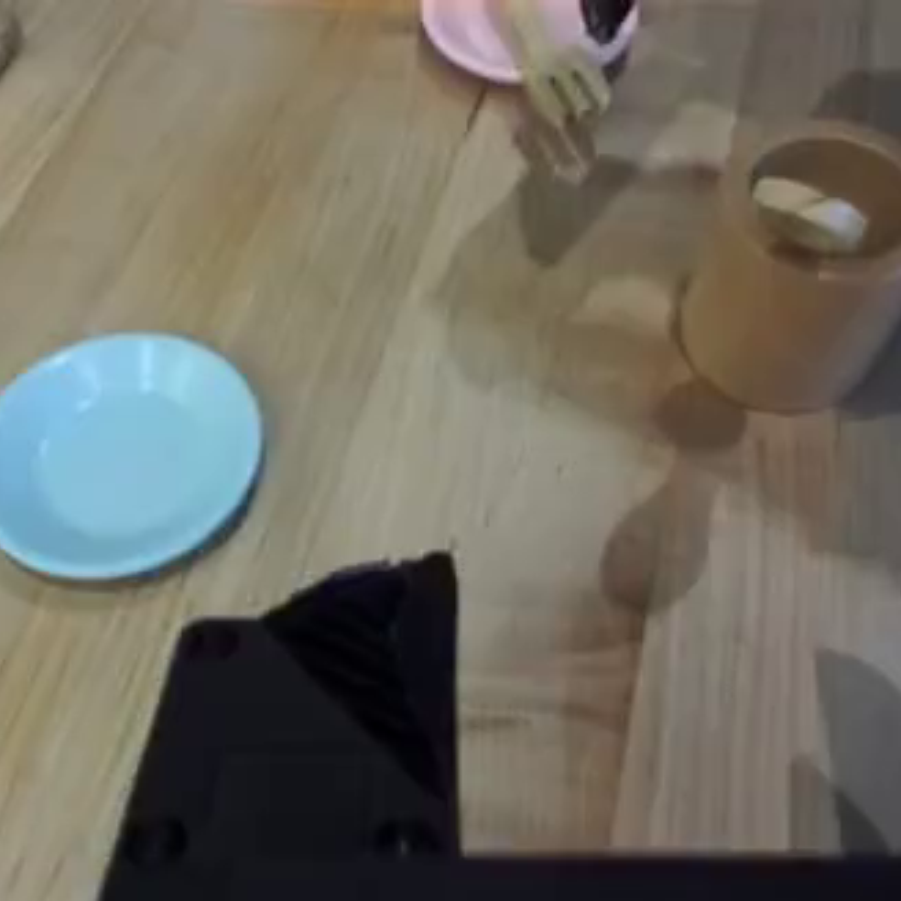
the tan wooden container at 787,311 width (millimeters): 54
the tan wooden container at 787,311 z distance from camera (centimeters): 26.0
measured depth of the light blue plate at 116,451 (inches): 11.2
